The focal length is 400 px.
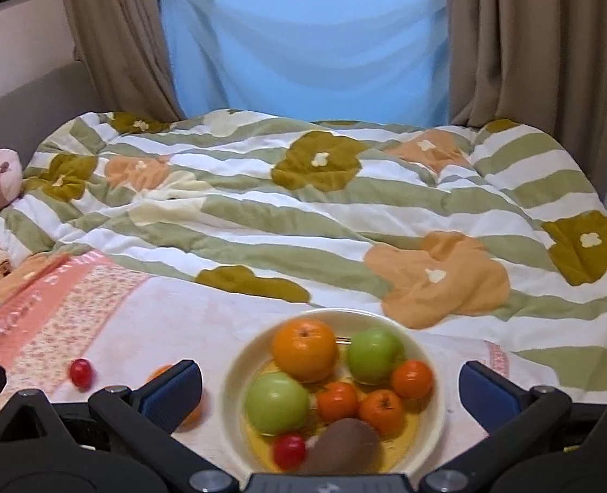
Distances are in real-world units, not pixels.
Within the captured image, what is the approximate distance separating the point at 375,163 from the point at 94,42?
1.378 meters

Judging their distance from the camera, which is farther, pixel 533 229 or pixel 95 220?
pixel 95 220

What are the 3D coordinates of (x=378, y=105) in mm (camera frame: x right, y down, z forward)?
(276, -535, 1443)

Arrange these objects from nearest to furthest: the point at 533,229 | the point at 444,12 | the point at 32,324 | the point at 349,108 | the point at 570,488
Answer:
1. the point at 570,488
2. the point at 32,324
3. the point at 533,229
4. the point at 444,12
5. the point at 349,108

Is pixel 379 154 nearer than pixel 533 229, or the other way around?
pixel 533 229

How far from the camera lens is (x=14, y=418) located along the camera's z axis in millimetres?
66

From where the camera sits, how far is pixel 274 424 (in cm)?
29.7

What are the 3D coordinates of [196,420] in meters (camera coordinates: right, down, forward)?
(-0.103, 0.161, 0.345)

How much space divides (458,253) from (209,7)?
4.474 feet

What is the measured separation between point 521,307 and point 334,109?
110.8cm

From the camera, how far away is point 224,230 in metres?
0.916

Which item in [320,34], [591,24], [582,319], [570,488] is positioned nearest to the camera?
[570,488]

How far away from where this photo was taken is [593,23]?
0.845 meters

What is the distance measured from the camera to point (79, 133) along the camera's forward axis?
1.278 meters

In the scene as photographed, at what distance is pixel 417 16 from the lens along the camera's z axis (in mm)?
1220

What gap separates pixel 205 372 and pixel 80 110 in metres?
1.560

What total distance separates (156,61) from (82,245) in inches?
35.52

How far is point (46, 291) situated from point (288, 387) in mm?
426

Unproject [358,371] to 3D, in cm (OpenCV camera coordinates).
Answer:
(4.7, 10.8, 33.7)

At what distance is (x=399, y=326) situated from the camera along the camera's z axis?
0.369m

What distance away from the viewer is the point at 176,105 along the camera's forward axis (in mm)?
1593

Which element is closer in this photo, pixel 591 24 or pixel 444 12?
pixel 591 24

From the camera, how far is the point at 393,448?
11.70 inches
